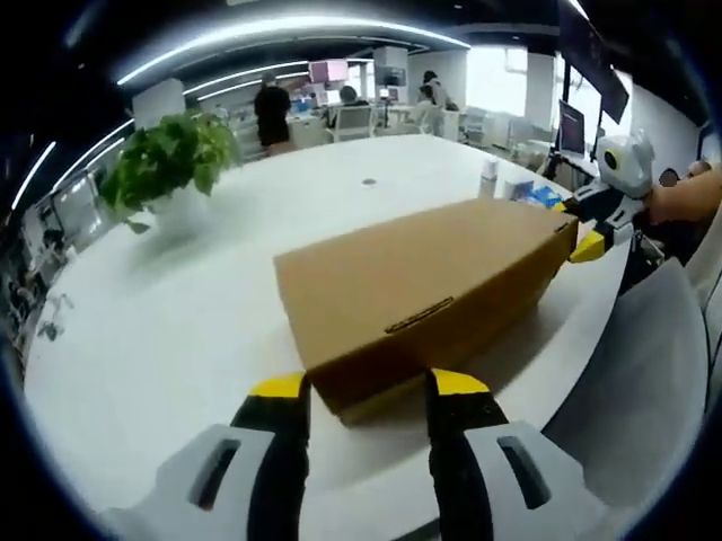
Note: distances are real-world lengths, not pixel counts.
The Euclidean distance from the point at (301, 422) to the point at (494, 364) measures 22 centimetres.
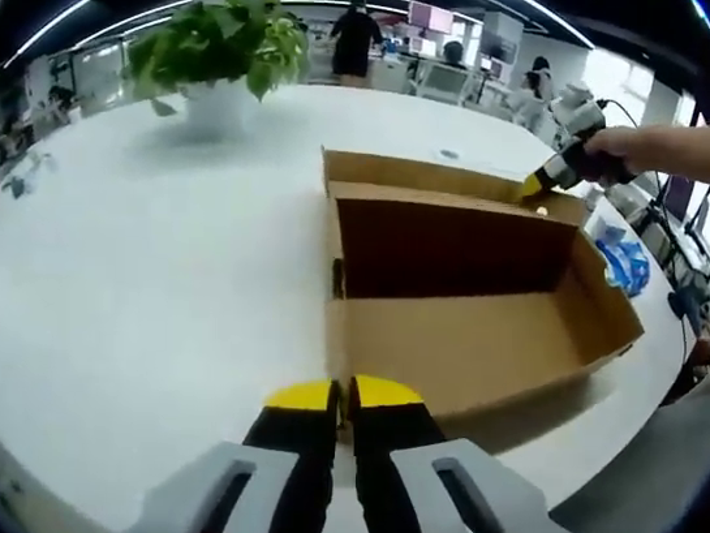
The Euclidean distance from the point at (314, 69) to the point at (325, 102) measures 247 centimetres.
